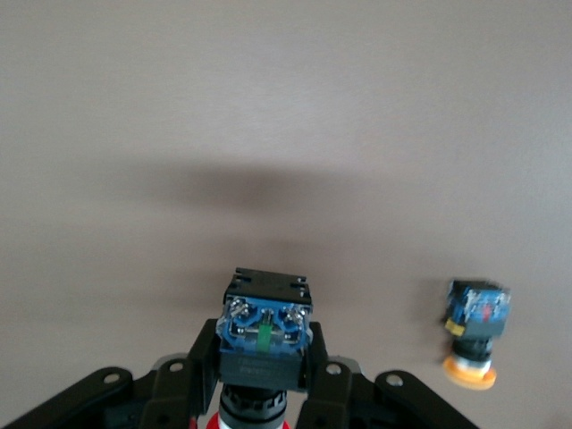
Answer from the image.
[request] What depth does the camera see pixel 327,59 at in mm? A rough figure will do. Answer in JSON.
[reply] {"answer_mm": 249}
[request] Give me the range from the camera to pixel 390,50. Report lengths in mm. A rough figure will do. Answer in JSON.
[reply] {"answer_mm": 250}
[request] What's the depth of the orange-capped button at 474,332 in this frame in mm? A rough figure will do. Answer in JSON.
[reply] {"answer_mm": 268}
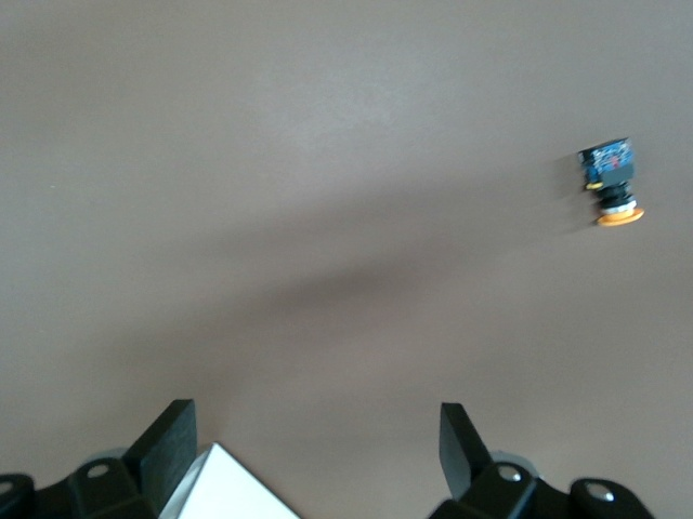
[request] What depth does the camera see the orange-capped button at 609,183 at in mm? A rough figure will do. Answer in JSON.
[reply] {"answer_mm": 400}
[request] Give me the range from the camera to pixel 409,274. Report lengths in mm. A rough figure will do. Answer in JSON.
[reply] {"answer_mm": 452}
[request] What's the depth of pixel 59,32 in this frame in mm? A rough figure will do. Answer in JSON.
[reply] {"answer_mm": 395}
